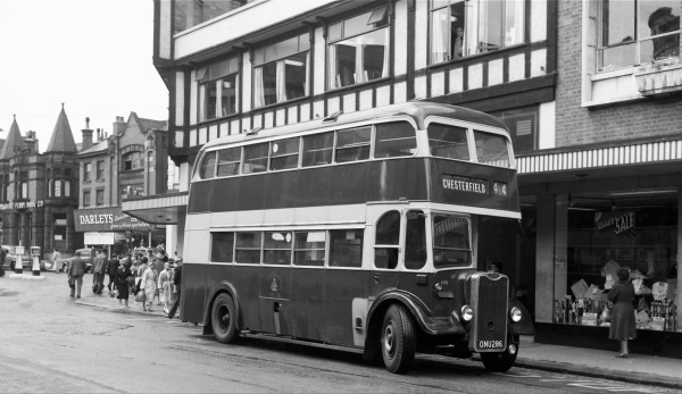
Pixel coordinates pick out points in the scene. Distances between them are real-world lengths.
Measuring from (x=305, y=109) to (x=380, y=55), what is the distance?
136 inches

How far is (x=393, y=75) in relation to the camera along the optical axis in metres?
22.0

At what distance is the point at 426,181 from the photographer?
42.3ft

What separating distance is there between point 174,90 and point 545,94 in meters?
16.3

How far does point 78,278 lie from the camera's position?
31.5m

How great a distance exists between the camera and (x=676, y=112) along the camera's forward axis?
1552 centimetres

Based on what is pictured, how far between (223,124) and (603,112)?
14.9 meters

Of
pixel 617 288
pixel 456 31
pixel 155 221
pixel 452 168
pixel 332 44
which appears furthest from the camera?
pixel 155 221

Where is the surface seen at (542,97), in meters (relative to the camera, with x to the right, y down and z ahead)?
(4.18, -2.07, 18.06)

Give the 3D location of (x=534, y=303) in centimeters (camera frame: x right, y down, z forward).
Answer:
(427, 235, 1920)

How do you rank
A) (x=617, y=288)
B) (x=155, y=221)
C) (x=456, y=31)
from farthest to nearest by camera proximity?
(x=155, y=221)
(x=456, y=31)
(x=617, y=288)

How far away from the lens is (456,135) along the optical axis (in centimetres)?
1362

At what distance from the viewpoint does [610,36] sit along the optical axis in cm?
1709

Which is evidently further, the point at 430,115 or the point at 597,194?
the point at 597,194

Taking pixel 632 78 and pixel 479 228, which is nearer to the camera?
pixel 479 228

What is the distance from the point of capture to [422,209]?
42.3 feet

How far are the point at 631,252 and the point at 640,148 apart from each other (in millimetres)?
3379

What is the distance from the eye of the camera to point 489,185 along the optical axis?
1368 cm

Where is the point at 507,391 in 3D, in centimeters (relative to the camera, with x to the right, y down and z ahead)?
(218, 255, 1143)

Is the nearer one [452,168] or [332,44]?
[452,168]

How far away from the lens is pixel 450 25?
20469mm

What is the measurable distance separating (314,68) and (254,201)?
9.17m

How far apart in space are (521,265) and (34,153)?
67852 millimetres
